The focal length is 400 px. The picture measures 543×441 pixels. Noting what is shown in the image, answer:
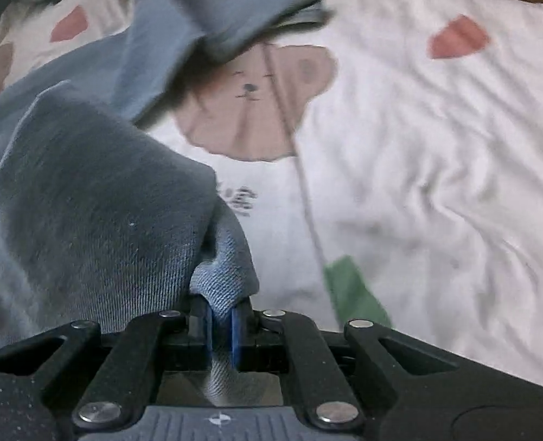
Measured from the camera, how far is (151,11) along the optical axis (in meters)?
0.444

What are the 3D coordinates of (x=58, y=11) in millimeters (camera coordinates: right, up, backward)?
(-356, 359, -552)

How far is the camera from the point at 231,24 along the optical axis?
1.401 ft

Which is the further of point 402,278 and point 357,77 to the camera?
point 357,77

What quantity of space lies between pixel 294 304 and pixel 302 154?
0.430 ft

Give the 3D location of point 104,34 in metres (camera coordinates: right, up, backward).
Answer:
(-0.251, 0.286, -0.536)

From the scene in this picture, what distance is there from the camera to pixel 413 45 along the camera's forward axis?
36.3 centimetres

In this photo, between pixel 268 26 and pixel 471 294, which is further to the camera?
pixel 268 26

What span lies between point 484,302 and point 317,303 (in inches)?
4.68

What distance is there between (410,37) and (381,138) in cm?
13.5

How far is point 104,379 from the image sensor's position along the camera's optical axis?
64mm

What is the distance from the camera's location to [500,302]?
0.788 ft

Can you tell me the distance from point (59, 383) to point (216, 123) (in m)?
0.355

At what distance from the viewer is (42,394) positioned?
0.055m

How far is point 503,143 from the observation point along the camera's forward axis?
0.291 meters

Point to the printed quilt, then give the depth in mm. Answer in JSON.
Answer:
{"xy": [444, 158], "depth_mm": 304}

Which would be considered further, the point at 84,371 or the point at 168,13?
the point at 168,13

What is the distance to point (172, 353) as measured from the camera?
0.085 m
